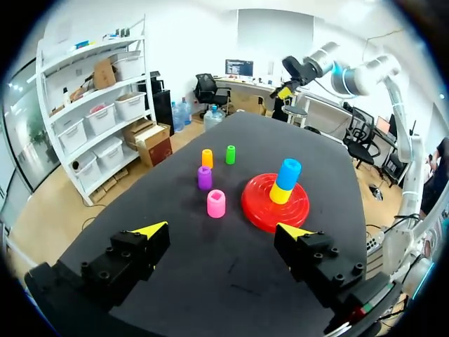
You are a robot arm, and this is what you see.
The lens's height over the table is 285 mm.
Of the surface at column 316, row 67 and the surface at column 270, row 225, the surface at column 316, row 67 is higher.
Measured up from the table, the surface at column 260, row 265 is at 0 mm.
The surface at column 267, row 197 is 25 mm above the table.
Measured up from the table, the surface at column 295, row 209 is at 25 mm.
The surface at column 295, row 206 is 25 mm above the table.
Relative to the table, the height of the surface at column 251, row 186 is 24 mm.
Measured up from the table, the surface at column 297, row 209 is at 25 mm.
